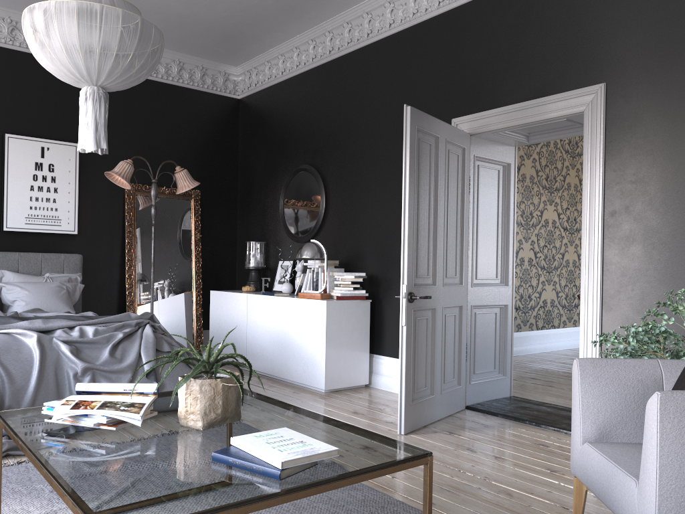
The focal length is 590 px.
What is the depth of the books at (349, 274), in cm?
595.7
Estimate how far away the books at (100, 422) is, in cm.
230.2
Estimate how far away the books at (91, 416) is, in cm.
231.8
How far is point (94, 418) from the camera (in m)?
2.324
